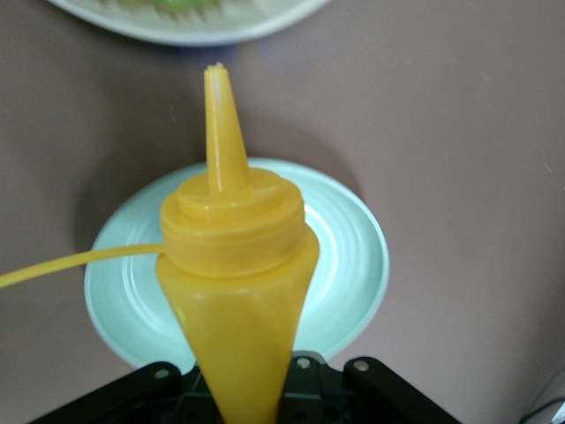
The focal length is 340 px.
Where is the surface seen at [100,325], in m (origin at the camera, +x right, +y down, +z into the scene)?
(-0.119, 0.072, 0.218)

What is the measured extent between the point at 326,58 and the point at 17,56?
149mm

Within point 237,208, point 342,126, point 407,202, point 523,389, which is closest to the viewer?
point 237,208

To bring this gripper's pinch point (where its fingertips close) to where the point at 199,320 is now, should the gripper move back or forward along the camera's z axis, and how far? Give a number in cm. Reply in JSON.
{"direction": "back", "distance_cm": 6.4}

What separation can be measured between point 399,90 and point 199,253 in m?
0.160

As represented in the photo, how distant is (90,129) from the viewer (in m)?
0.178

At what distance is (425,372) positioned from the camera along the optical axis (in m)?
0.375

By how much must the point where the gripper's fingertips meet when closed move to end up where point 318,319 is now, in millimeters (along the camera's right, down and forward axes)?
(38, 26, 114)

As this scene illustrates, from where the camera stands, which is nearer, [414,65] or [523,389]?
[414,65]

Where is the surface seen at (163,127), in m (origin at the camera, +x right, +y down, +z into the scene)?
(-0.065, -0.046, 0.183)

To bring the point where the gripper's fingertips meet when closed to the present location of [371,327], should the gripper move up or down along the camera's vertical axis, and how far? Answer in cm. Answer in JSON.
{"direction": "down", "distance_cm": 4.5}

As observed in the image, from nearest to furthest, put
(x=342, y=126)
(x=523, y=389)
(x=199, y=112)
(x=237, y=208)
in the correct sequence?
(x=237, y=208)
(x=199, y=112)
(x=342, y=126)
(x=523, y=389)

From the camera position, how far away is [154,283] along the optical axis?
0.755 ft

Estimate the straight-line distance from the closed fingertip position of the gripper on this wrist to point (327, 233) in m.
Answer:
0.091

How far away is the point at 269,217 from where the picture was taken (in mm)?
104

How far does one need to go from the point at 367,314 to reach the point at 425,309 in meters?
0.089

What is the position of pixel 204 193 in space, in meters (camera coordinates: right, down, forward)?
(-0.027, -0.006, 0.113)

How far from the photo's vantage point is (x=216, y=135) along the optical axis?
0.143 meters

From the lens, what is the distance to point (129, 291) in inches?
8.85

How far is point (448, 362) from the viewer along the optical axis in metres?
0.372

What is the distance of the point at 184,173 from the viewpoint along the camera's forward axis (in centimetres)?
18.7

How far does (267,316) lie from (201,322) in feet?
0.064

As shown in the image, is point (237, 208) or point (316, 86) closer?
point (237, 208)

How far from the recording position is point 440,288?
30.3 centimetres

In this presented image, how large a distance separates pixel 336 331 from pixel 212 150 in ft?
0.672

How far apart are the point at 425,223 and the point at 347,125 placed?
10.6 cm

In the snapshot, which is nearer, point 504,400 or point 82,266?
point 82,266
